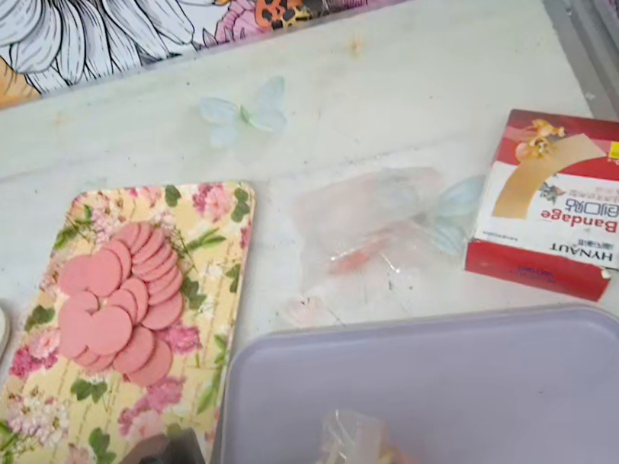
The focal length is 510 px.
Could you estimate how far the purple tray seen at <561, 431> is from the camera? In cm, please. 35.2
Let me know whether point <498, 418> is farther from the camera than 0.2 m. yes
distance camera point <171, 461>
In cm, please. 21.6
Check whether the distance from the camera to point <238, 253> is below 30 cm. no
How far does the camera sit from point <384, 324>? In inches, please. 16.3
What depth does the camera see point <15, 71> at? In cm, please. 71.0
